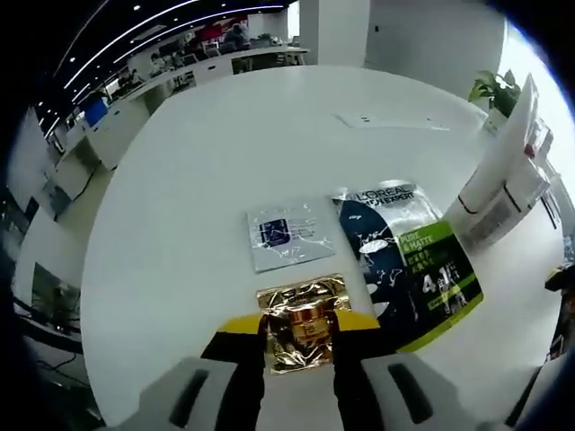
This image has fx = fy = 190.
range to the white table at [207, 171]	20.7 cm
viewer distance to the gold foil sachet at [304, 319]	11.7 cm
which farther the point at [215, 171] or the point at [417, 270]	the point at [215, 171]
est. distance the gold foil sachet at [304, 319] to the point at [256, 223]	9.0 cm
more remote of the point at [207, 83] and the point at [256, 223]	the point at [207, 83]
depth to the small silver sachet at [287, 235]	15.7 cm
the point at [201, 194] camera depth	18.6 cm
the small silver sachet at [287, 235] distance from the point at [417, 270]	11.2 cm
